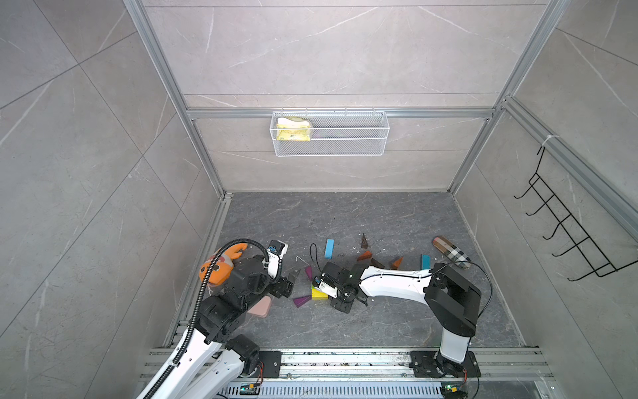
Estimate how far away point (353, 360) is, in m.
0.764
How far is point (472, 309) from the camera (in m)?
0.482
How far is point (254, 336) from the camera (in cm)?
80.6
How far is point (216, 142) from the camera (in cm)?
105.5
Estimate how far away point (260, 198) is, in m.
1.214
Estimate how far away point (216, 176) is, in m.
1.173
